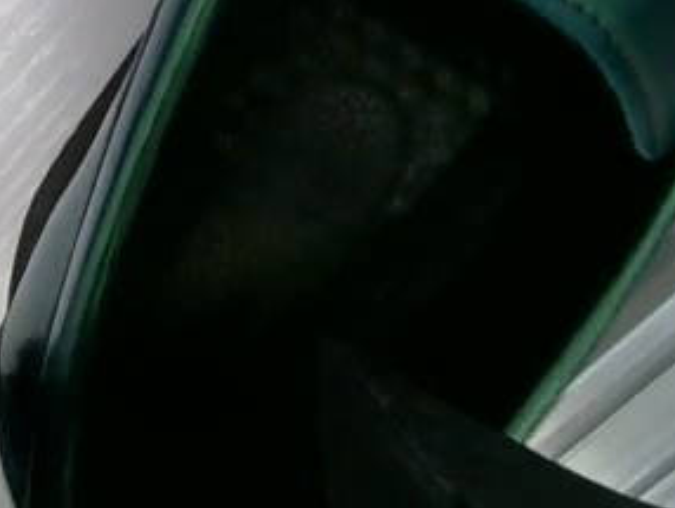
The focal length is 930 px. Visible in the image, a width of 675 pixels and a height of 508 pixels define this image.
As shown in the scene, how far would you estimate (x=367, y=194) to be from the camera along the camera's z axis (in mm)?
185

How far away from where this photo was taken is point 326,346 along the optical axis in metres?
0.132

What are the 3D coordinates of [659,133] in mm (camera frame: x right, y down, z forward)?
(41, -16, 127)

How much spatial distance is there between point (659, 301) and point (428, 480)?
0.173 meters

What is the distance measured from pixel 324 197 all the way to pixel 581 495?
0.110m

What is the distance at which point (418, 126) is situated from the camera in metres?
0.183

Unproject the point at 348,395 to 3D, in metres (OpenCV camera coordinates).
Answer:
(0.001, 0.018, 0.117)

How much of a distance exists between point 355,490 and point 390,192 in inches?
3.26

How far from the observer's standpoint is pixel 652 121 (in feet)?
0.404

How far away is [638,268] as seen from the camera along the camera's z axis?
0.142 m

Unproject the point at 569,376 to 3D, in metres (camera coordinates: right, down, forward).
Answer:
(0.034, 0.018, 0.144)

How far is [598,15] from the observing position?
0.107m

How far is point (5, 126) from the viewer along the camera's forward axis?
189 millimetres

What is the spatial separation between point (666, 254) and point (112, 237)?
0.162 metres

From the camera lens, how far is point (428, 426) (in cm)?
9.9

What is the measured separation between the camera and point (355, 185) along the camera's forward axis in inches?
7.28

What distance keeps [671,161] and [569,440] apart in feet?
0.427
